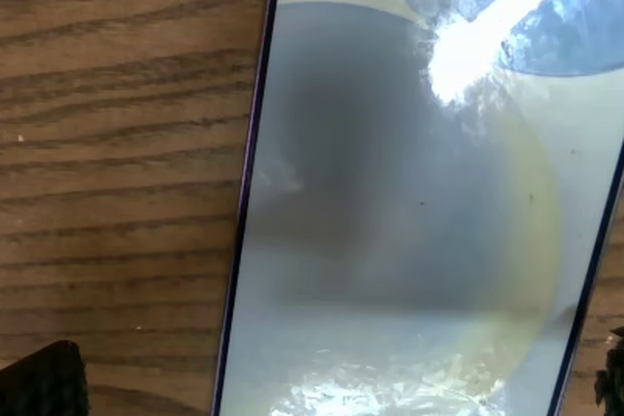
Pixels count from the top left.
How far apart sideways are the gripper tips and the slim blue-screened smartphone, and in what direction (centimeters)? 2.2 cm right
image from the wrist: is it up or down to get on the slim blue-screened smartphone Up
